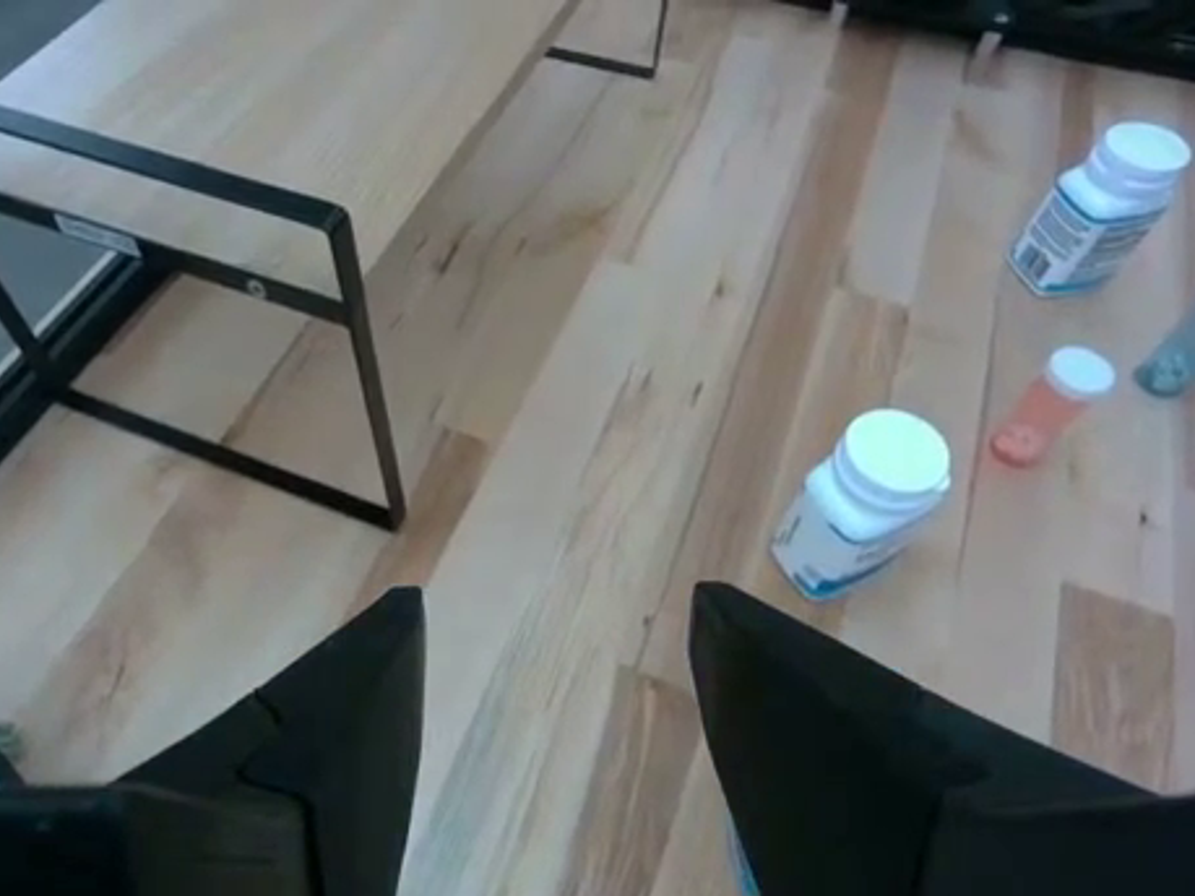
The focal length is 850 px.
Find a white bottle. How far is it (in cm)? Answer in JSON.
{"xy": [878, 483], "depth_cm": 31.1}
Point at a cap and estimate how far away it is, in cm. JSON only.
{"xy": [1076, 373], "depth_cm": 36.5}
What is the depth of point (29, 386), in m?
0.431
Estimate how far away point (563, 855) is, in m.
0.320
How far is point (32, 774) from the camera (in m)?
0.340
